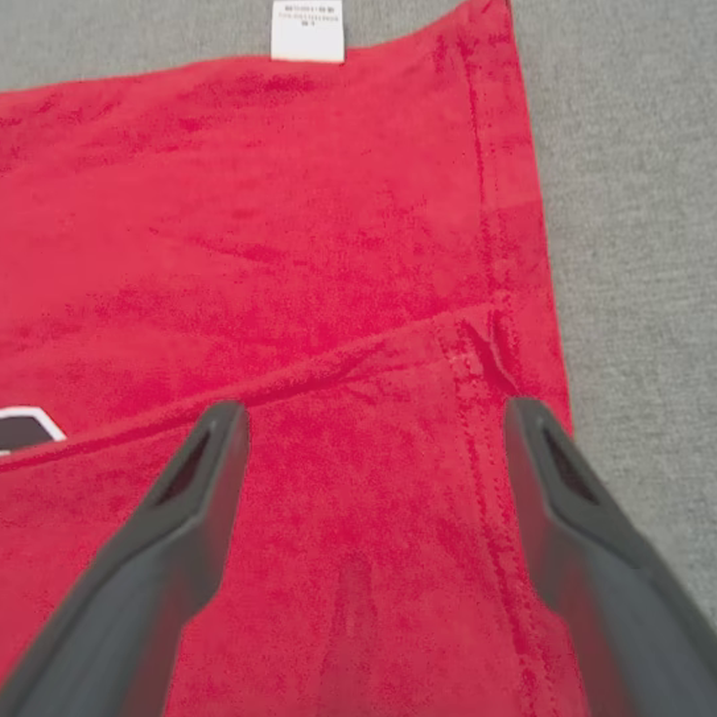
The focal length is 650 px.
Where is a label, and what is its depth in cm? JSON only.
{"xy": [307, 29], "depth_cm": 23.7}
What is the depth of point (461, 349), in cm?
17.8
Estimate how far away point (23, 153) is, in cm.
23.9
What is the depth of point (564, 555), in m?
0.081
